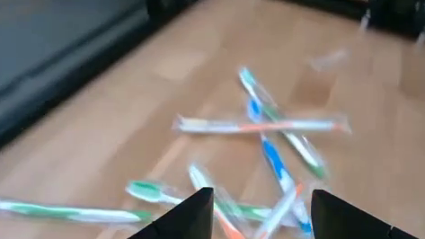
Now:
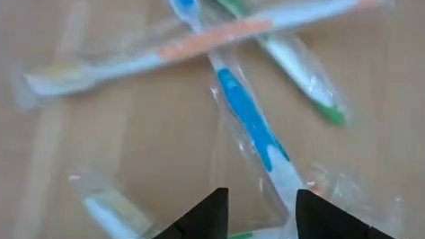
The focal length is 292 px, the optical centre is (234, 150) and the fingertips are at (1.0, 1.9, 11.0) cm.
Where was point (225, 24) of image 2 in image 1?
[270, 123]
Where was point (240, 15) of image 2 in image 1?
[278, 122]
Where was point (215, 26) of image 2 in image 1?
[265, 123]
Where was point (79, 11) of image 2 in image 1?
[209, 105]
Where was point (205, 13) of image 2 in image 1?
[262, 118]
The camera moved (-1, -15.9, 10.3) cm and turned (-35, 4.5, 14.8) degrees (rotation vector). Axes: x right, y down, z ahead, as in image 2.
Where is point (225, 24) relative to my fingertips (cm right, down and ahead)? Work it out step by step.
In image 1: (270, 123)
Lens distortion: small
With the camera's turn undone = (270, 123) rotated by (35, -4.5, -14.8) degrees = (215, -103)
Shift in y = -103 - 24 = -127 px
Pixels from centre = -103 - 150 = -253 px
Depth = (focal length * move down - pixels from centre * move ahead) / shift = (292 * (-15.9) - (-253) * 10.3) / (-127) = (-4642.8 - (-2605.9)) / (-127) = -2036.9 / (-127) = 16.0 cm
Right of the camera = (x - centre x) * depth / focal length = (225 - 234) * 16.0 / 292 = -0.5 cm
Down from the camera = (y - centre y) * depth / focal length = (24 - 150) * 16.0 / 292 = -6.9 cm
Offset = (right, down, depth) - fingertips = (-0.5, -6.9, 16.0) - (1.0, 1.9, 11.0) = (-1.5, -8.8, 5.0) cm
Would closing now pinch that exact spot? no
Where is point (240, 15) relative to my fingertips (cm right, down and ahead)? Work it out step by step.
In image 1: (278, 122)
Lens distortion: small
With the camera's turn undone = (278, 122) rotated by (35, -4.5, -14.8) degrees = (225, -108)
Shift in y = -108 - 15 = -123 px
Pixels from centre = -108 - 150 = -258 px
Depth = (focal length * move down - pixels from centre * move ahead) / shift = (292 * (-15.9) - (-258) * 10.3) / (-123) = (-4642.8 - (-2657.4)) / (-123) = -1985.4 / (-123) = 16.1 cm
Right of the camera = (x - centre x) * depth / focal length = (240 - 234) * 16.1 / 292 = 0.3 cm
Down from the camera = (y - centre y) * depth / focal length = (15 - 150) * 16.1 / 292 = -7.4 cm
Offset = (right, down, depth) - fingertips = (0.3, -7.4, 16.1) - (1.0, 1.9, 11.0) = (-0.7, -9.3, 5.1) cm
Would closing now pinch that exact spot? no
